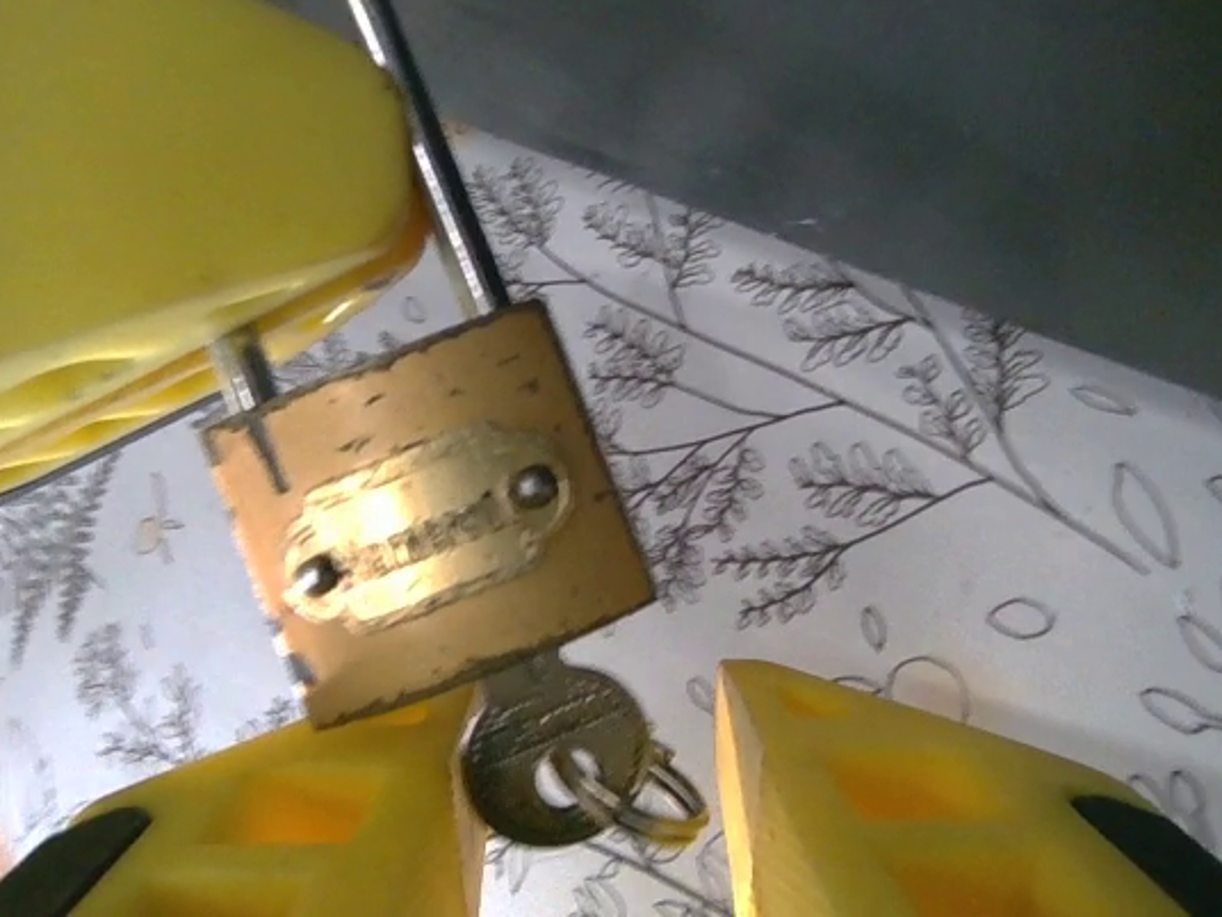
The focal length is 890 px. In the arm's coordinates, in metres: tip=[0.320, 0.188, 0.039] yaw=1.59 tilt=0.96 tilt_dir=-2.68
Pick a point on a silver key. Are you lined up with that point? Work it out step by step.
Silver key: at (552, 747)
Where the gripper would land if lowered straight down: (603, 708)
Error right in the picture ≈ 0.006 m, after correcting for the viewing angle (in raw pixels, the point is left of the landing spot)
Error up in the picture ≈ -0.004 m
Picture right, in the arm's axes = (cos(yaw), sin(yaw)) = (cos(1.59), sin(1.59)) = (-0.019, 1.000)
Picture up, in the arm's axes = (-sin(yaw), cos(yaw)) = (-1.000, -0.019)
Move = error right × picture right + error up × picture up = 0.006 × (-0.019, 1.000) + (-0.004) × (-1.000, -0.019) = (0.004, 0.006) m
Target = tip + move = (0.320, 0.188) + (0.004, 0.006) = (0.324, 0.194) m
Distance to move = √(0.004² + 0.006²) = 0.007 m
Lined up (within 0.02 m)? 0.007 < 0.02, so yes
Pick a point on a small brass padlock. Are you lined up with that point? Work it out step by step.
Small brass padlock: at (429, 541)
Where the gripper would land if lowered straight down: (603, 708)
Error right in the picture ≈ 0.006 m, after correcting for the viewing angle (in raw pixels, the point is left of the landing spot)
Error up in the picture ≈ 0.011 m
Picture right, in the arm's axes = (cos(yaw), sin(yaw)) = (cos(1.59), sin(1.59)) = (-0.019, 1.000)
Picture up, in the arm's axes = (-sin(yaw), cos(yaw)) = (-1.000, -0.019)
Move = error right × picture right + error up × picture up = 0.006 × (-0.019, 1.000) + 0.011 × (-1.000, -0.019) = (-0.011, 0.006) m
Target = tip + move = (0.320, 0.188) + (-0.011, 0.006) = (0.309, 0.194) m
Distance to move = √((-0.011)² + 0.006²) = 0.013 m
Lined up (within 0.02 m)? 0.013 < 0.02, so yes
